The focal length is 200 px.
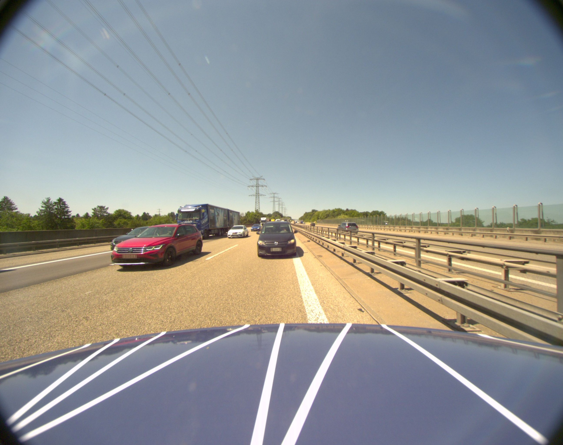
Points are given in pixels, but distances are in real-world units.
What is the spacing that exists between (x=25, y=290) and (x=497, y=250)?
21.6 metres

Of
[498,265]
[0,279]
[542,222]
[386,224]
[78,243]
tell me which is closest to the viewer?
[498,265]

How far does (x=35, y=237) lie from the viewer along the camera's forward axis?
13363mm

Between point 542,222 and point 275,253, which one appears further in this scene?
point 542,222

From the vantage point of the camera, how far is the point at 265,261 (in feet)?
28.1

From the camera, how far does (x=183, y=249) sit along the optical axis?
28.2 feet

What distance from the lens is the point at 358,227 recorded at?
2219 cm

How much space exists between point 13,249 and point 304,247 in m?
17.0

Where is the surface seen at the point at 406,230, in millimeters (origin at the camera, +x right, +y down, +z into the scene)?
(24106, 1150, 38350)

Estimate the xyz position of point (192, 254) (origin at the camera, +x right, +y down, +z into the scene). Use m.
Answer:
(-4.48, 1.46, 9.80)

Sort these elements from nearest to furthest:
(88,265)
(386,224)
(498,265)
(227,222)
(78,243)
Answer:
(498,265) < (88,265) < (78,243) < (227,222) < (386,224)

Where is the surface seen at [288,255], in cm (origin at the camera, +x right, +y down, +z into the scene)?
(23, 128, 833)

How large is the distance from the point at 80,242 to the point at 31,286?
40.5ft

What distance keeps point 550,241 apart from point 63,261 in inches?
1414

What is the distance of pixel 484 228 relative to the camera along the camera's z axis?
23389 millimetres

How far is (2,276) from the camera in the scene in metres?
7.26

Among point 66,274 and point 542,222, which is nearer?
point 66,274

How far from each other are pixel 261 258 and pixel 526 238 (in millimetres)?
26107

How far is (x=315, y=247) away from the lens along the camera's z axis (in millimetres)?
11803

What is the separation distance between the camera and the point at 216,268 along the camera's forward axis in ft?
24.5

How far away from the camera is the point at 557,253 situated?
11.5m

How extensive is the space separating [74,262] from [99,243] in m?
10.7
